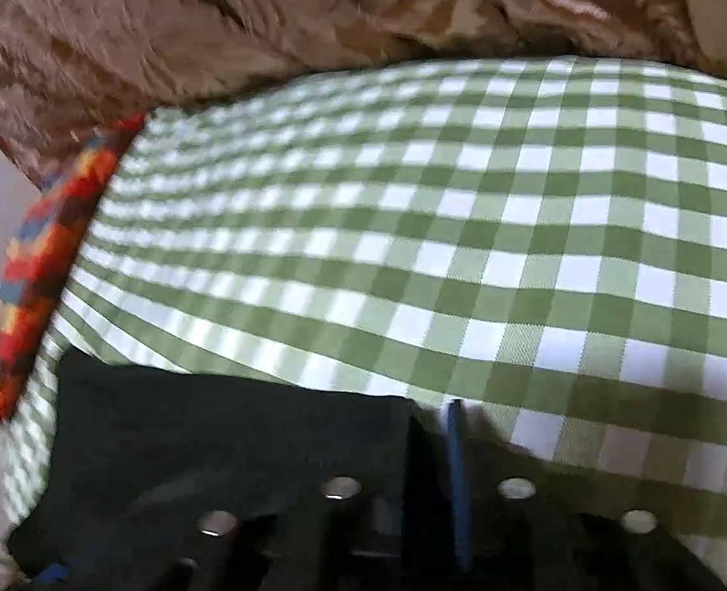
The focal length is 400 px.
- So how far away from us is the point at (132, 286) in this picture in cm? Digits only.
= 26.1
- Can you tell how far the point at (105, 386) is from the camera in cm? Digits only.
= 20.0
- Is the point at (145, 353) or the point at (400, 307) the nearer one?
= point at (400, 307)
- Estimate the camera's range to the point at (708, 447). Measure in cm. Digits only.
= 7.4
